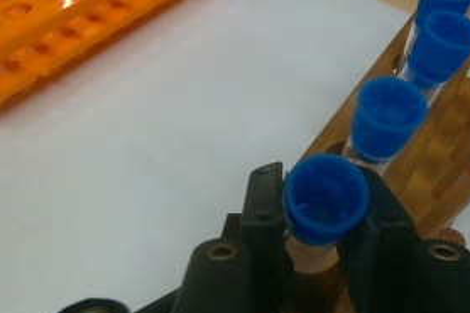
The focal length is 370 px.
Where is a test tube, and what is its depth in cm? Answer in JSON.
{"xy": [327, 190], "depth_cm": 8.5}
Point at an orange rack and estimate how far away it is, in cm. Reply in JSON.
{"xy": [7, 24], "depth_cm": 22.1}
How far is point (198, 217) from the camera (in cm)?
20.7
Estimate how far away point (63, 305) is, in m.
0.18
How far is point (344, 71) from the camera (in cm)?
27.4
